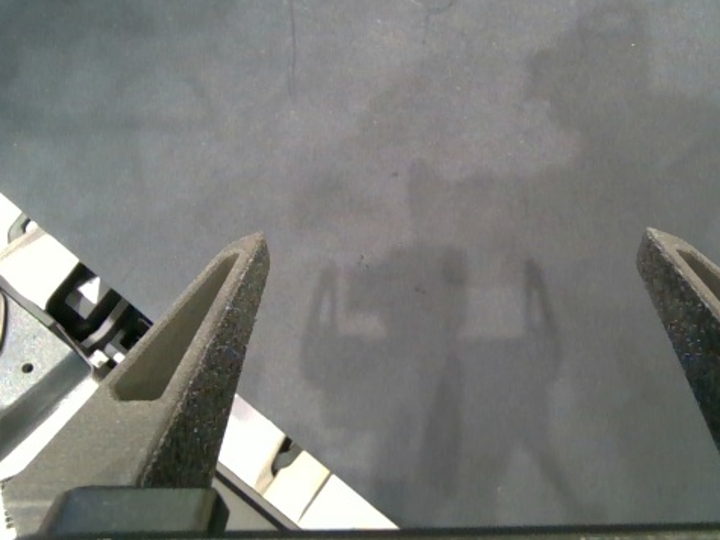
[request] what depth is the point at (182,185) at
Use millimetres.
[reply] I'd say 259 mm.
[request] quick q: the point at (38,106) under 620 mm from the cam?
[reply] yes
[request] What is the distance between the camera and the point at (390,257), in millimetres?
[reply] It's 246 mm away.
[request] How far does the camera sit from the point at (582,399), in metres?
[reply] Somewhere near 0.236 m.
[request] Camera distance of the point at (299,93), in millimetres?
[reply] I'd say 248 mm.
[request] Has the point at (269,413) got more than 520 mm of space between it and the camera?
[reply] no
